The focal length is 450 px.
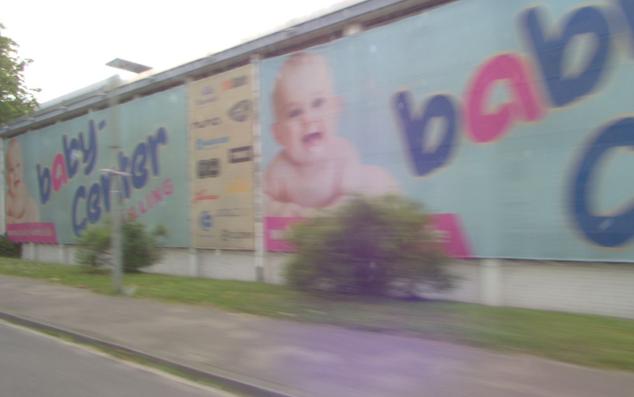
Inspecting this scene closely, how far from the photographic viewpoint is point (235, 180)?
1602 centimetres

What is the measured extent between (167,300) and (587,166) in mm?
8661

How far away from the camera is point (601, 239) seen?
865 cm

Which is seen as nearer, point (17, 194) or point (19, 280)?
point (19, 280)

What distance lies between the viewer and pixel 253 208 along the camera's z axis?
1544 cm

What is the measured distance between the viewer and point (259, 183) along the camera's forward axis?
598 inches

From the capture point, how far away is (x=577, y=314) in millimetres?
9171

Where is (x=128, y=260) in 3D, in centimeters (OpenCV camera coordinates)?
(-549, 176, 1383)

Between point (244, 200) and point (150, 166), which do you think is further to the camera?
point (150, 166)

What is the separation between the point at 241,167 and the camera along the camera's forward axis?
51.9ft

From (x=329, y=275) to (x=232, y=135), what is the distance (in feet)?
28.7

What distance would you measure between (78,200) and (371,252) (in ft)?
65.2

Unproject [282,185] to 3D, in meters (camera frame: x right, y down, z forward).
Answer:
(-1.07, -0.39, 14.54)

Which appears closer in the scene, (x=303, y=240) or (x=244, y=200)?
(x=303, y=240)

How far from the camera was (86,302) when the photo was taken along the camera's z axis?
900cm

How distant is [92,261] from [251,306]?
25.2 feet

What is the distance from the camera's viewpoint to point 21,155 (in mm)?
28280

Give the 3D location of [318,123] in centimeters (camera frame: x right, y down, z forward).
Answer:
(9, -213, 1366)

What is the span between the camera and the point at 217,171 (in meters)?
16.7

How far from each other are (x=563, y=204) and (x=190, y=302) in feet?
25.3

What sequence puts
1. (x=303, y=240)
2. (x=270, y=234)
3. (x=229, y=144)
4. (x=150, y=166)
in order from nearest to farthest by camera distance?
1. (x=303, y=240)
2. (x=270, y=234)
3. (x=229, y=144)
4. (x=150, y=166)

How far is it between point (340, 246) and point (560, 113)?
18.1 ft

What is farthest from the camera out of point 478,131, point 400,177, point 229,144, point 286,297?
point 229,144
